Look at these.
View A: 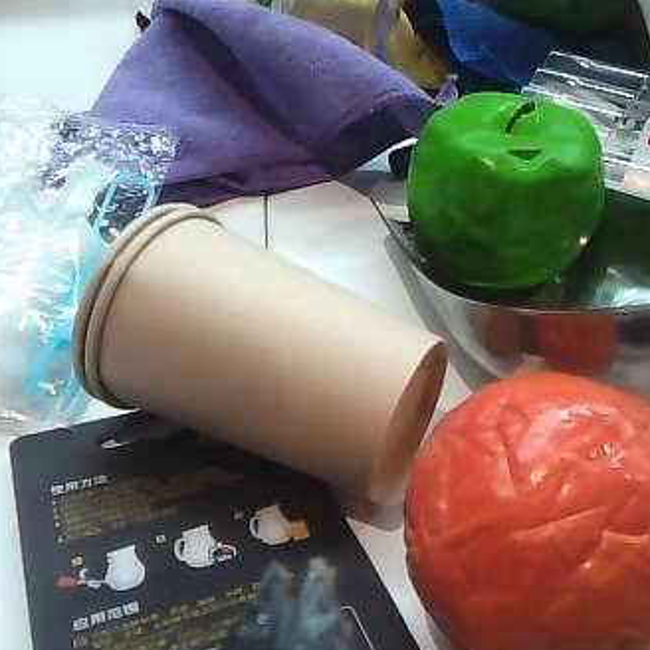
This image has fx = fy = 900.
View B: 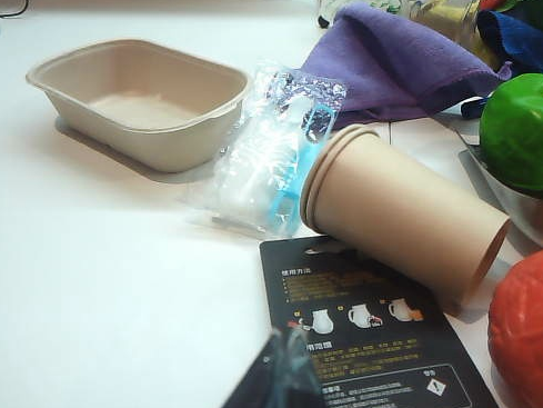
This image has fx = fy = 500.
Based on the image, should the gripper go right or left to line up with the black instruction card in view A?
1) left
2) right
1

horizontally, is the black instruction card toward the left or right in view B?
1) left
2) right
2

